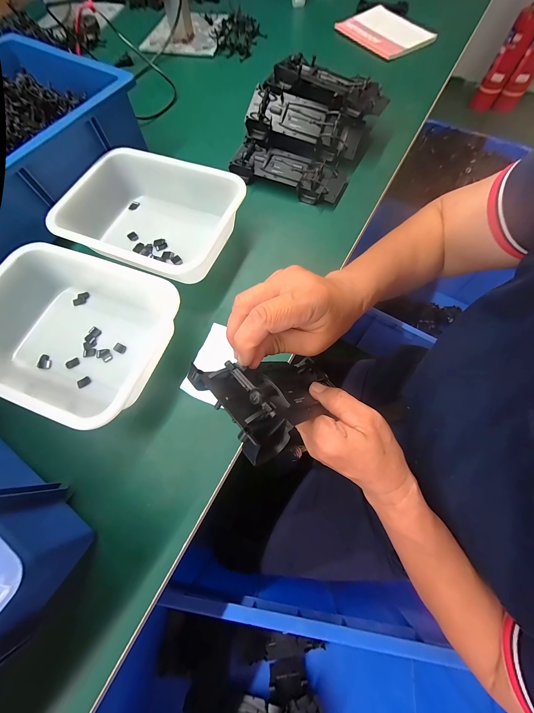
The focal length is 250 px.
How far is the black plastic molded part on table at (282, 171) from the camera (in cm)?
42.8
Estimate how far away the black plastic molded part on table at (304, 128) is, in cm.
42.8
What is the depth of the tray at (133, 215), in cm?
37.8
